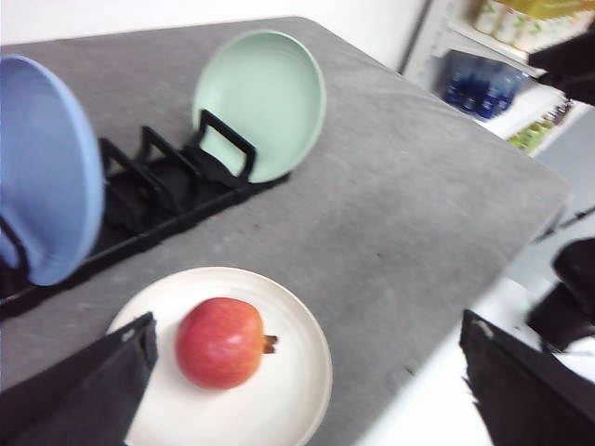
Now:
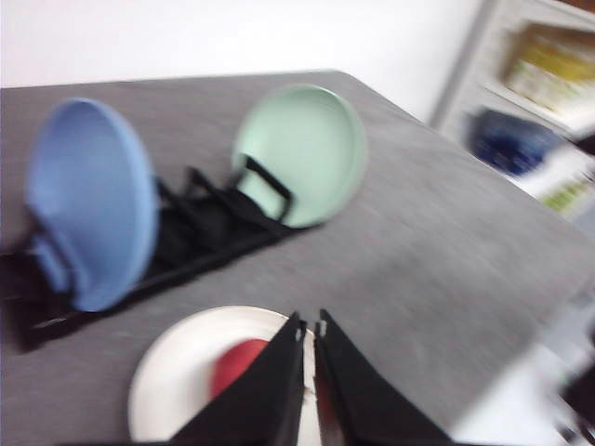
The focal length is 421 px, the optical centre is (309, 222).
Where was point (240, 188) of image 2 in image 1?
[201, 146]
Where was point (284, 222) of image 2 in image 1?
[249, 179]
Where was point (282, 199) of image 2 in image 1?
[244, 155]
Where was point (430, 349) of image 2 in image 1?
[401, 293]
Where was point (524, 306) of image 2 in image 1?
[492, 244]
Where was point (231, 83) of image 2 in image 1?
[183, 35]
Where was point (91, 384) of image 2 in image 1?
[58, 356]
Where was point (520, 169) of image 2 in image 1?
[489, 112]
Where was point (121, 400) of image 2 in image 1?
hidden
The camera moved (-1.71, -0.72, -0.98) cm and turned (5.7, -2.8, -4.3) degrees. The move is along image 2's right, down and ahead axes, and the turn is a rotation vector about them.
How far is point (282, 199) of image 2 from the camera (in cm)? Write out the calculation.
Match in image 1: (244, 155)
Lens distortion: small
Without the rotation = (244, 155) rotated by (-5.7, 2.8, 4.3) degrees = (269, 194)
Parallax in x = 269 - 282 = -13 px
Pixels from centre = 269 - 309 = -40 px
Depth = (focal length * move right - pixels from centre * move ahead) / parallax = (421 * (-1.71) - (-40) * (-0.98)) / (-13) = (-719.91 - 39.2) / (-13) = -759.11 / (-13) = 58.4 cm
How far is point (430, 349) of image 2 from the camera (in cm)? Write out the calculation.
Match in image 1: (401, 293)
Lens distortion: small
Without the rotation = (401, 293) rotated by (-5.7, 2.8, 4.3) degrees = (418, 346)
Parallax in x = 418 - 430 = -12 px
Pixels from centre = 418 - 309 = 109 px
Depth = (focal length * move right - pixels from centre * move ahead) / parallax = (421 * (-1.71) - 109 * (-0.98)) / (-12) = (-719.91 - (-106.82)) / (-12) = -613.09 / (-12) = 51.1 cm
